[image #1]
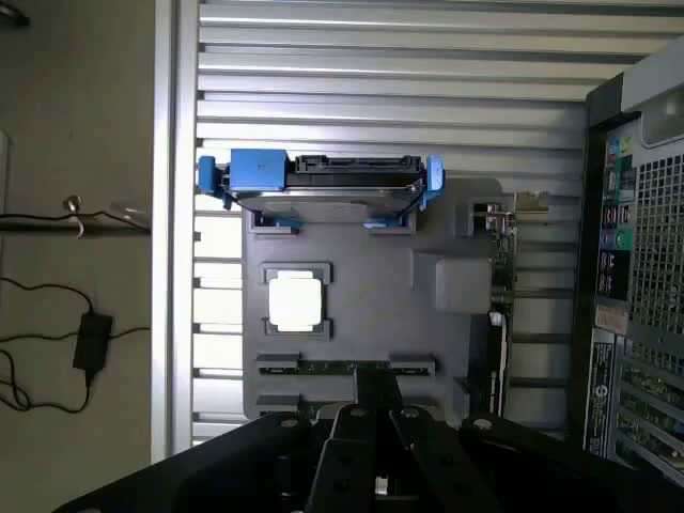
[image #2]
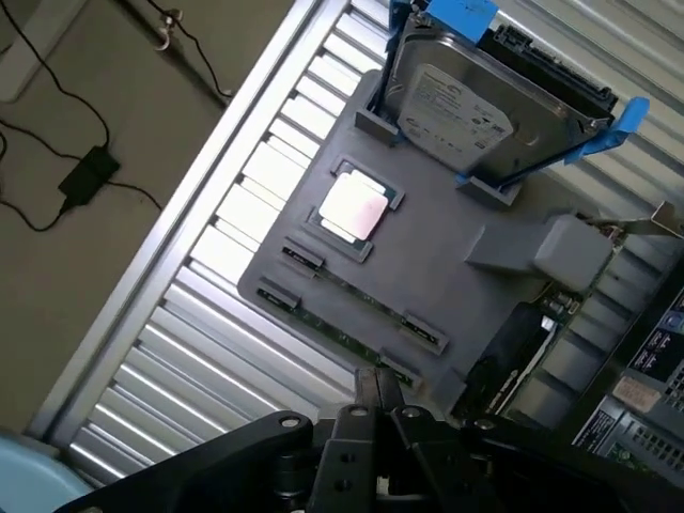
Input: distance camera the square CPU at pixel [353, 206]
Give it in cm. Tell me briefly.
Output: Approximately 31.5 centimetres.
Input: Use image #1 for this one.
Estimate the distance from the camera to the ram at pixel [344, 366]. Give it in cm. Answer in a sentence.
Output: The camera is 35.3 centimetres from the ram at pixel [344, 366].
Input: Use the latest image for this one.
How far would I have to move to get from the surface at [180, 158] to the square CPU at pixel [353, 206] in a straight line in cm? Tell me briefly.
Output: Around 102.5 centimetres, point to point.
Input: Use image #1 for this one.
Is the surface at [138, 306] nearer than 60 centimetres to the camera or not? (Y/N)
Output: N
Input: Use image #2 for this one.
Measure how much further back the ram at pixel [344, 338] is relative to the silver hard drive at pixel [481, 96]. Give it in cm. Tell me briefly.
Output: Roughly 12.9 centimetres farther from the camera.
